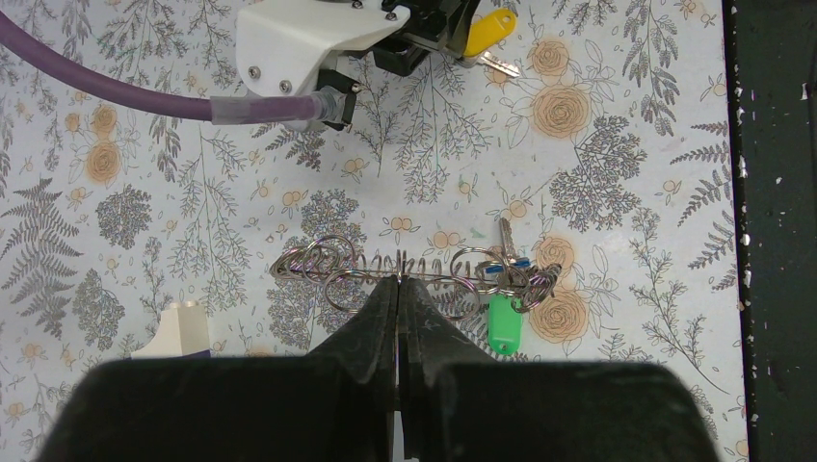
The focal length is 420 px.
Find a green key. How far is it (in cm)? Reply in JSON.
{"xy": [503, 317], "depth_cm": 28.6}
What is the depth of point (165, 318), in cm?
32.7
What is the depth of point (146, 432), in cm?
3.0
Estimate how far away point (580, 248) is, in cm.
29.1
